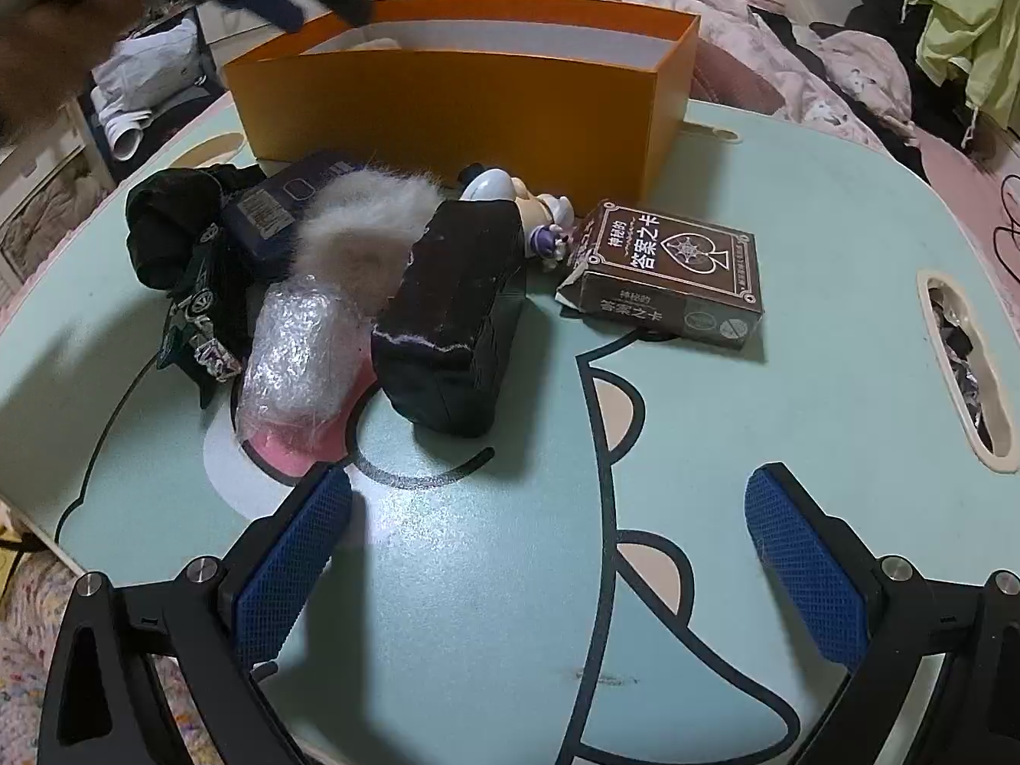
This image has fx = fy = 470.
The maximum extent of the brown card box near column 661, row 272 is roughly 5.8 cm.
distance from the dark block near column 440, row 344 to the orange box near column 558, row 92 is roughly 9.9 cm
